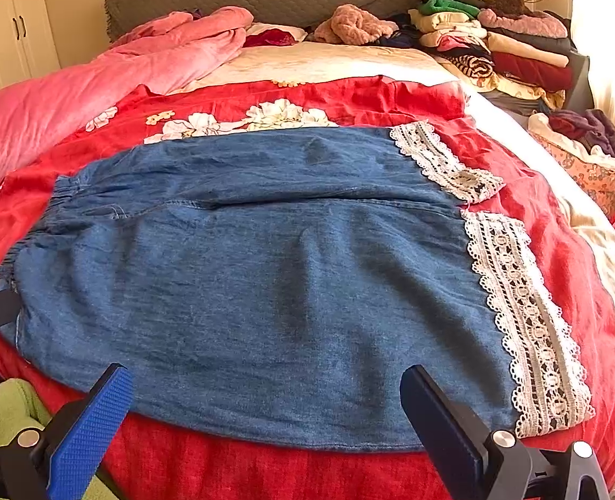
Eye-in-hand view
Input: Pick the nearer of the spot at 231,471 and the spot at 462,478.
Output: The spot at 462,478
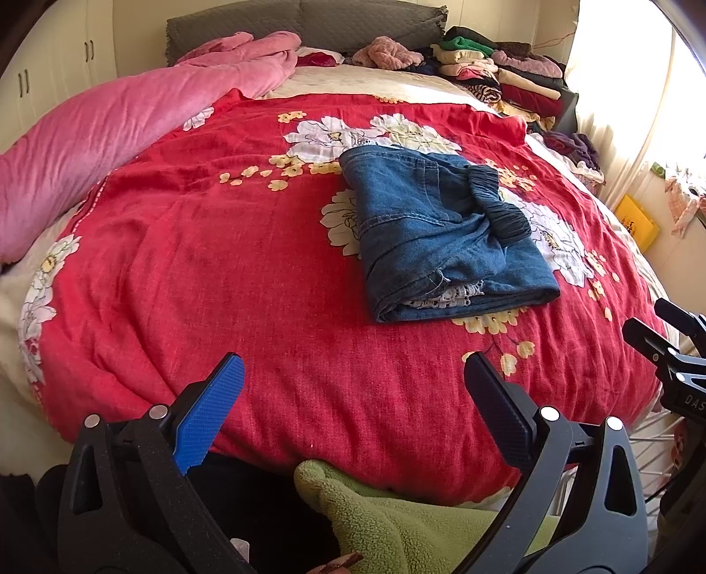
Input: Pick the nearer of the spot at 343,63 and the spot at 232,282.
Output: The spot at 232,282
